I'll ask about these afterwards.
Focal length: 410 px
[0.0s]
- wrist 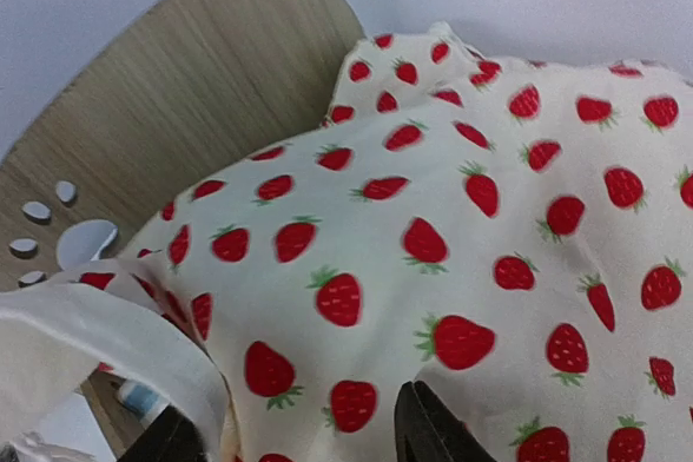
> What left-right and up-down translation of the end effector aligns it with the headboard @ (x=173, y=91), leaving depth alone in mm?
Left: 83 millimeters, then up: 41 millimeters
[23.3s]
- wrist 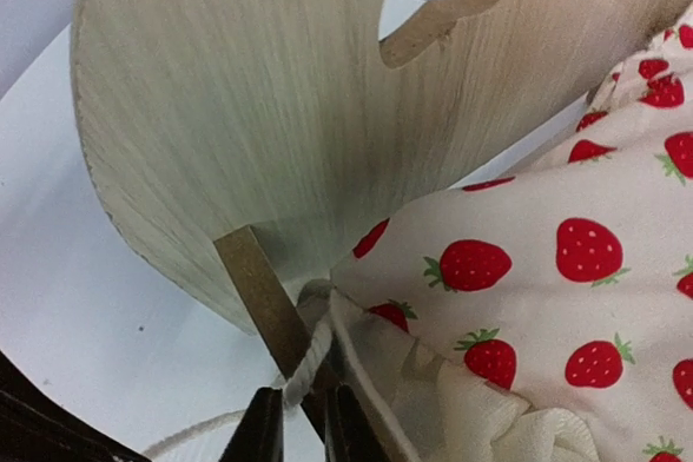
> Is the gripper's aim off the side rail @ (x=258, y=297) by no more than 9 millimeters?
Nope
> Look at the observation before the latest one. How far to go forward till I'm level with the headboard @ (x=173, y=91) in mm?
190 millimeters
